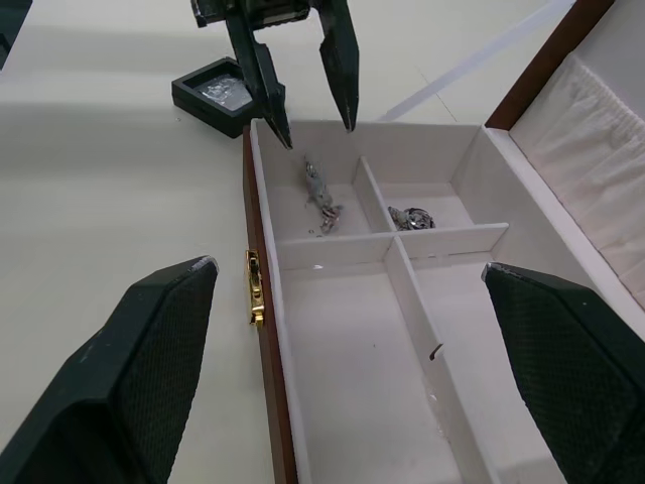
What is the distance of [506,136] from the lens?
281 millimetres

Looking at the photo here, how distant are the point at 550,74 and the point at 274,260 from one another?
221 mm

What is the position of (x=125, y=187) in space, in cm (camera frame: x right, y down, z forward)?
(-13.3, -3.8, 26.7)

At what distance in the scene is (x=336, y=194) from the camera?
0.279 m

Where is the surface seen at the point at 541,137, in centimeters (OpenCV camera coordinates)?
(14.6, -7.0, 25.8)

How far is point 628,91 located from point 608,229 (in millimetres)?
76

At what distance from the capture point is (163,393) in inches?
2.71

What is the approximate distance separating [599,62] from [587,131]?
0.041 m

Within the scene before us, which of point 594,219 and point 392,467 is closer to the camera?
point 392,467

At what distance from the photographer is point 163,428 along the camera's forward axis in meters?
0.069

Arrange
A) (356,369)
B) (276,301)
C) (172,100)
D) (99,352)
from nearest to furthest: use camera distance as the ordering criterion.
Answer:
(99,352), (276,301), (356,369), (172,100)

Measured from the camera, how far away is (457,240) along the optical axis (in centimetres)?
25.1

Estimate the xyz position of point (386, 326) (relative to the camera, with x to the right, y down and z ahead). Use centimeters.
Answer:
(3.7, 4.7, 22.3)

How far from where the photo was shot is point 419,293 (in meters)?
0.216

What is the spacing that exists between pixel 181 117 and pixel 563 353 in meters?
0.325

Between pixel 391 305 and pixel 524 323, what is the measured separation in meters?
0.149

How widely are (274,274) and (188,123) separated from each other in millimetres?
204

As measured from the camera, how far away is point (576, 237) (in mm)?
227

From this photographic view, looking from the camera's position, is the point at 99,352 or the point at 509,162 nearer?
the point at 99,352

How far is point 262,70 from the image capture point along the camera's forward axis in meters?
0.205

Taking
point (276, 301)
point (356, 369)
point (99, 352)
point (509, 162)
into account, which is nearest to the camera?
point (99, 352)

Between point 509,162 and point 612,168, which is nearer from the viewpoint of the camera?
point 612,168

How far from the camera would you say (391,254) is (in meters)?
0.240
